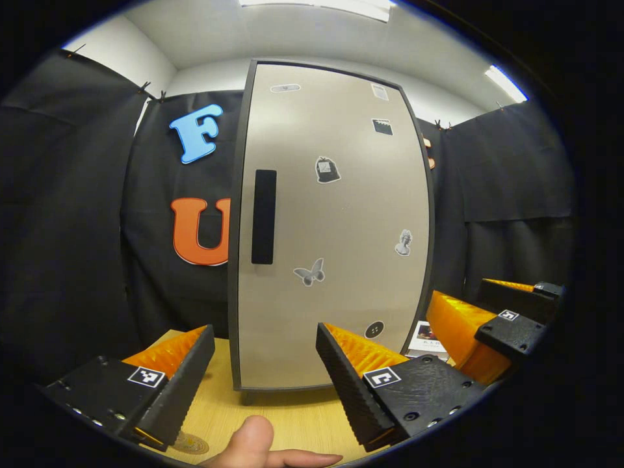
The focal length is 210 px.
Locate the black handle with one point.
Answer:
[262, 216]

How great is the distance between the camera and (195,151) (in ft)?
2.62

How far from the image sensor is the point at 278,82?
1.101ft

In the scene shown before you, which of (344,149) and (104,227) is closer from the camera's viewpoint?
(344,149)

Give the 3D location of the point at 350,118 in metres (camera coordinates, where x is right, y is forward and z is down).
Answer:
(0.091, 0.361, -0.264)

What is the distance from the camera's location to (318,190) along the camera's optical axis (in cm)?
33.6

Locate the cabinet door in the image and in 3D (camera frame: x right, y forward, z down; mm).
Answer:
[338,227], at (45, 339, -11)

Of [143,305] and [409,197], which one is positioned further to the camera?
[143,305]

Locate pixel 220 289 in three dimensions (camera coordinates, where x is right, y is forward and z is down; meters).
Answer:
(-0.373, 0.771, 0.266)

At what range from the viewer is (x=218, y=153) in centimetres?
82.1

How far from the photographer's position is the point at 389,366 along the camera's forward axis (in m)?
0.08

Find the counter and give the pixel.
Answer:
[286,415]

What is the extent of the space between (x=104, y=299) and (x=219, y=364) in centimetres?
59.7

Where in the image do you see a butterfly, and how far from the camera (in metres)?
(307, 274), 0.324 metres

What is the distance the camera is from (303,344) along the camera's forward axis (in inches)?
12.51

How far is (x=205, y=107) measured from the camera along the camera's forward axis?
81.7 centimetres

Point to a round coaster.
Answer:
(190, 444)

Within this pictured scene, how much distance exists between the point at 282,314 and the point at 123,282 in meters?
0.84

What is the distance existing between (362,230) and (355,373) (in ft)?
0.95

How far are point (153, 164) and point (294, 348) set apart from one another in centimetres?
104.2

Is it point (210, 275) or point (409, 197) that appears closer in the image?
point (409, 197)

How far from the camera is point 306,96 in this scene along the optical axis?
1.126ft
